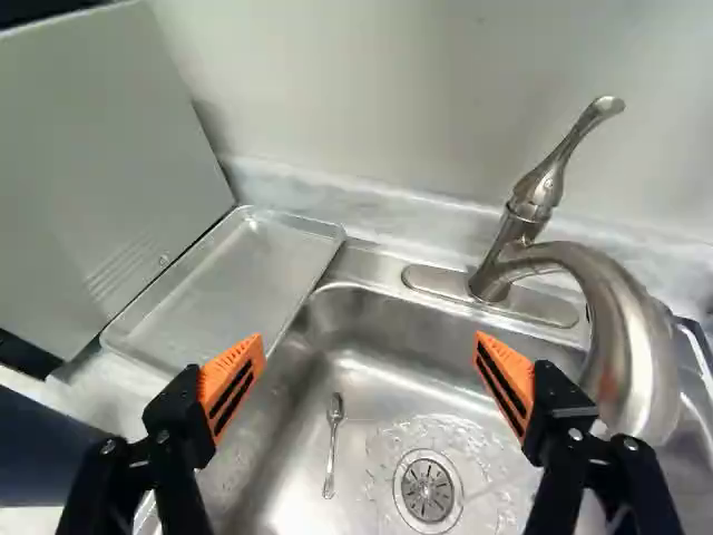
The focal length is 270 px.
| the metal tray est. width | 32.2 centimeters. |
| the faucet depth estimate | 14.9 centimeters. |
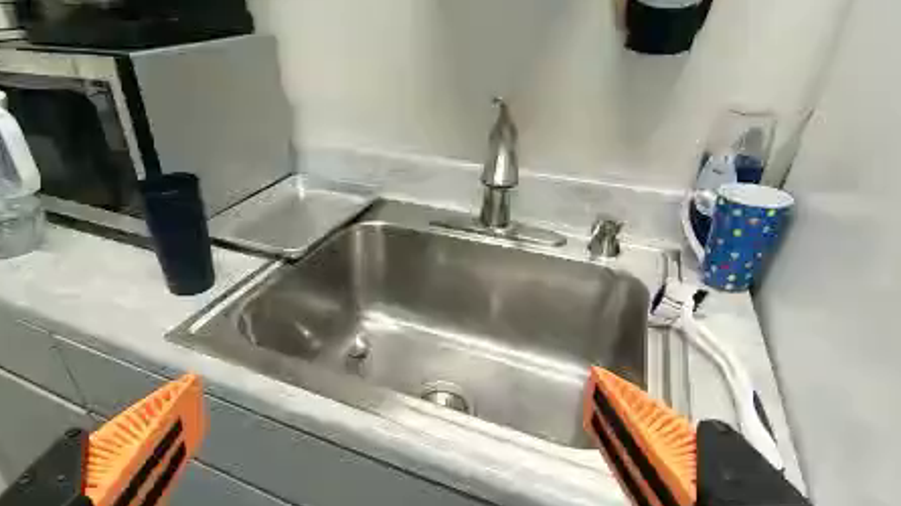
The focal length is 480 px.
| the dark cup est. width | 7.1 centimeters. |
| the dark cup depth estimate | 63.0 centimeters. |
